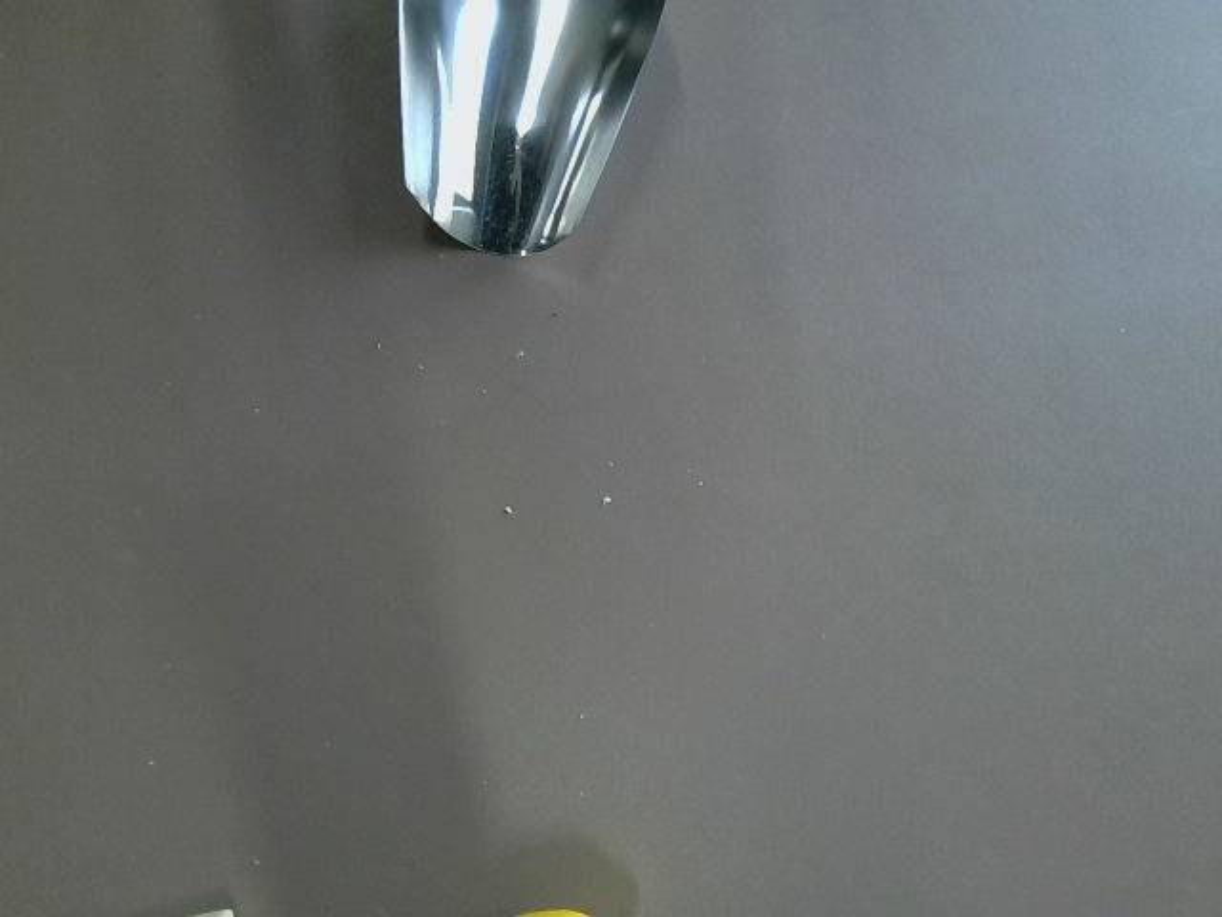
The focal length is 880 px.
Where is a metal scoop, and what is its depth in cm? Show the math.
Location: (516, 85)
Edges: (403, 127), (619, 127)
Apparent size = 619 - 403 = 216 px
Physical size ≈ 8.1 cm
Depth = focal length × physical size / apparent size = 880 × 8.1 / 216 = 33.0 cm
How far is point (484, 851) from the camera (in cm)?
35.6
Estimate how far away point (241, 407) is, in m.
0.352
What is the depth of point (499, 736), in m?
0.356
